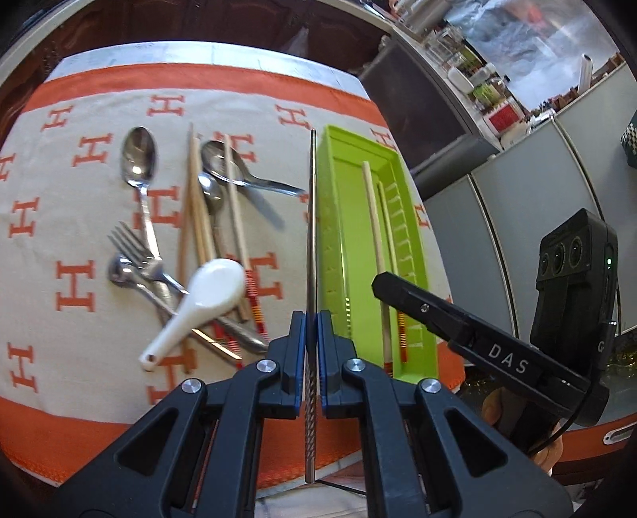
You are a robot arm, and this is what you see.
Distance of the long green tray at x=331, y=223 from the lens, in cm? Close to 23.2 cm.
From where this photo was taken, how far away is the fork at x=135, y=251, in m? Roughly 0.171 m from the viewpoint.
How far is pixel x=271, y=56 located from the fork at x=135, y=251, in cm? It's about 42.3 cm.
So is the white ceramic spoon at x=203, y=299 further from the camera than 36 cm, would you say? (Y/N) N
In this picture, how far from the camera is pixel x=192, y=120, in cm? Looks like 23.6 cm.
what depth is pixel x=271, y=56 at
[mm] Somewhere near 358 mm.
